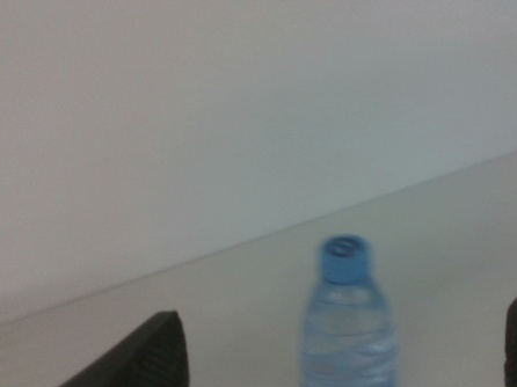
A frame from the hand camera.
[request] aim check on the bottle seen at x=348, y=342, tolerance 50 millimeters
True or false?
[reply] false
